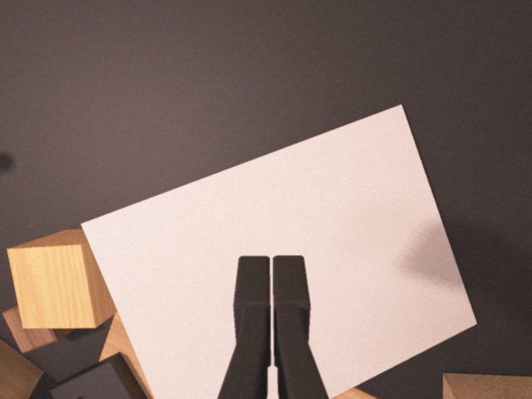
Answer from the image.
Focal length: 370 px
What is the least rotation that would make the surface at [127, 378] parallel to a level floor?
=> approx. 90°
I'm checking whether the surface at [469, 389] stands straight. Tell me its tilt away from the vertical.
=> approx. 0°
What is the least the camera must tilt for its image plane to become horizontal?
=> approx. 14°
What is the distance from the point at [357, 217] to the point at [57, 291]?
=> approx. 16.4 centimetres
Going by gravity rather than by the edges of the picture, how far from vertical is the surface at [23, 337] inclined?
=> approx. 90°
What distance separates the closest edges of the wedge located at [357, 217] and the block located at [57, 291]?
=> approx. 2.1 centimetres
